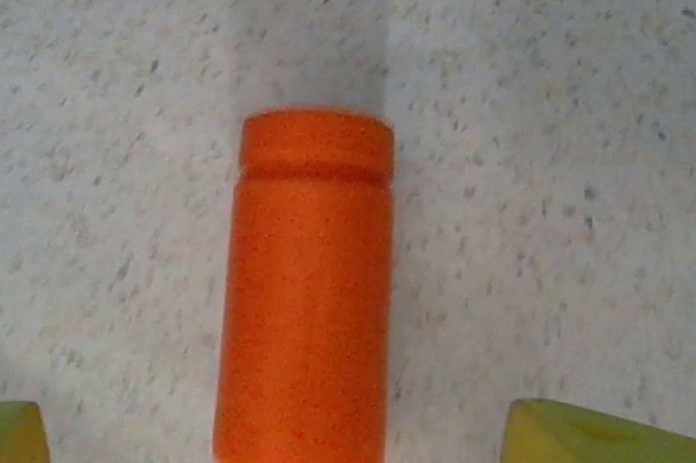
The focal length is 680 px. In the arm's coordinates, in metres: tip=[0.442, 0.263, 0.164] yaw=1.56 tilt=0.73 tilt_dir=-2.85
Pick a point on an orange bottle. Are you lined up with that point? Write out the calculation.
Orange bottle: pixel (301, 410)
Spot straight below the gripper: (368, 387)
Gap right in the image: about -0.018 m
Gap up in the image: about -0.005 m
Image right, in the arm's axes = (cos(yaw), sin(yaw)) = (cos(1.56), sin(1.56)) = (0.011, 1.000)
Image up, in the arm's axes = (-sin(yaw), cos(yaw)) = (-1.000, 0.011)
Move = gap right * image right + gap up * image up = -0.018 * (0.011, 1.000) + (-0.005) * (-1.000, 0.011) = (0.005, -0.018) m
New position = tip + move = (0.442, 0.263) + (0.005, -0.018) = (0.447, 0.245) m
Distance to move = sqrt(0.005^2 + (-0.018)^2) = 0.019 m
Lined up (within 0.02 m)? 0.019 < 0.02, so yes
